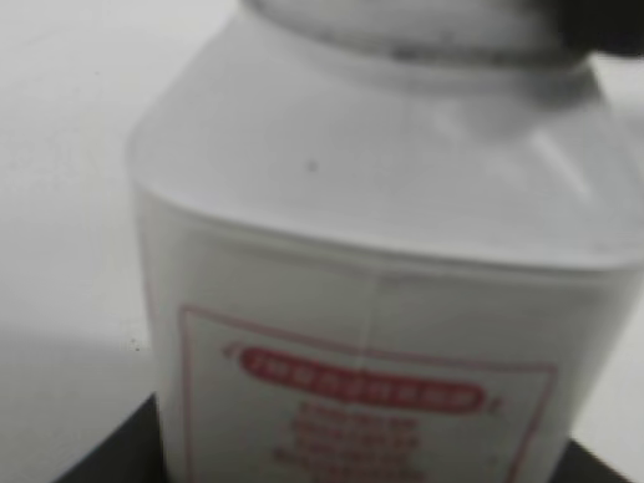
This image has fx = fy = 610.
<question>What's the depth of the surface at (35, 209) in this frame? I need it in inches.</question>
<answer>7.2 in</answer>
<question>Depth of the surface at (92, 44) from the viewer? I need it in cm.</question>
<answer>28.3 cm</answer>
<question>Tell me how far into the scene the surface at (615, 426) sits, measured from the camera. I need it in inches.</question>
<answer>5.6 in</answer>
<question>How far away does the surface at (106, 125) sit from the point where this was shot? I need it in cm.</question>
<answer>22.7 cm</answer>
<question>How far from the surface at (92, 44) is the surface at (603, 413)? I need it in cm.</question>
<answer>25.6 cm</answer>
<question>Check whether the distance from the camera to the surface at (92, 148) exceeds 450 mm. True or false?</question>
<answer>false</answer>
